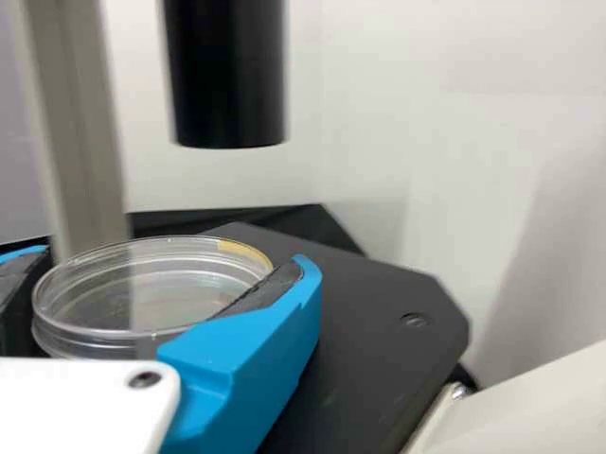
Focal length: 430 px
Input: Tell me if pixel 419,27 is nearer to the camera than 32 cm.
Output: No.
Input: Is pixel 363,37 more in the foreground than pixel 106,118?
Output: No.
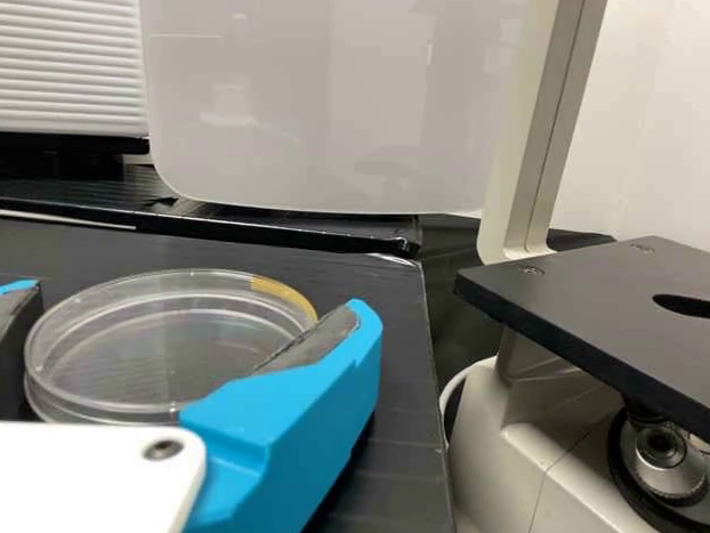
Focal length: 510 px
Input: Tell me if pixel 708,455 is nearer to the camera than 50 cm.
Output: Yes.
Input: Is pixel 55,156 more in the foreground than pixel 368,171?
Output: No.
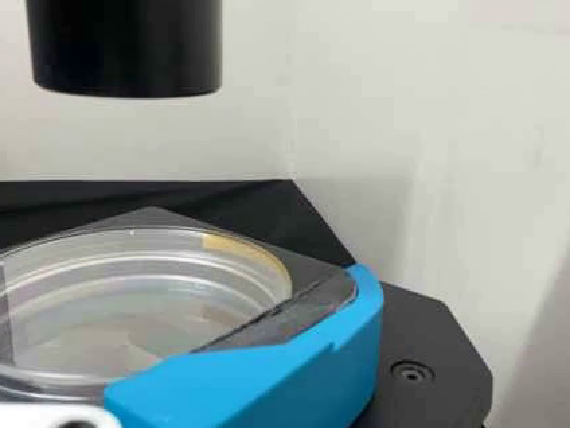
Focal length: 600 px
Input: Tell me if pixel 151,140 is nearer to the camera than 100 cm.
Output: Yes.
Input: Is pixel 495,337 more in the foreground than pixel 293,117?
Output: Yes.
